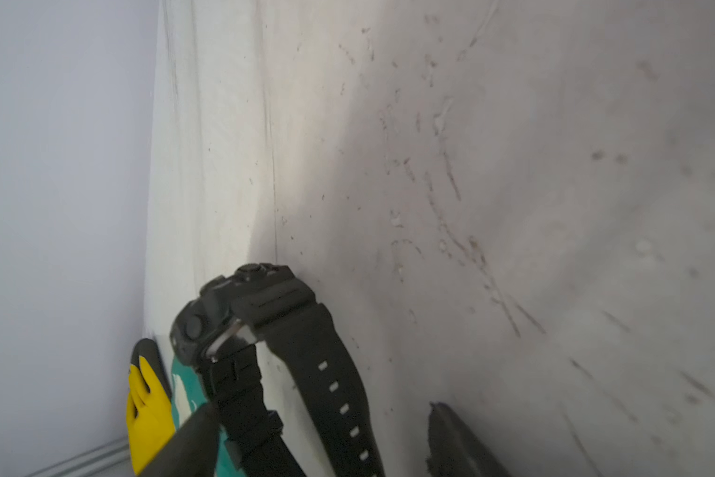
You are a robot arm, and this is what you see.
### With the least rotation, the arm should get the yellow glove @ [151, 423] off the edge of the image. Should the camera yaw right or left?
Right

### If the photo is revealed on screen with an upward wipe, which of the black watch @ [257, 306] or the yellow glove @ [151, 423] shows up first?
The yellow glove

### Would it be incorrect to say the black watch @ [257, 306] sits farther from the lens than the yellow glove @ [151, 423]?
Yes

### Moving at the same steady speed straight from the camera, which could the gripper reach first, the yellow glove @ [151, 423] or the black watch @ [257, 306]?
The black watch

